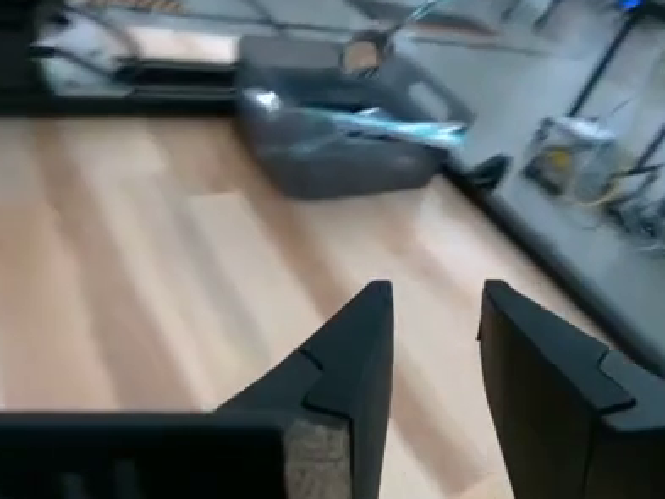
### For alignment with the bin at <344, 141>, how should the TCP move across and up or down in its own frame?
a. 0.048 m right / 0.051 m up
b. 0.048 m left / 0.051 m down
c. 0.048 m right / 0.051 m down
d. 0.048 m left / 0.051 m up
b

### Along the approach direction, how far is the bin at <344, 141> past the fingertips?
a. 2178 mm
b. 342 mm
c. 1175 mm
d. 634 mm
b

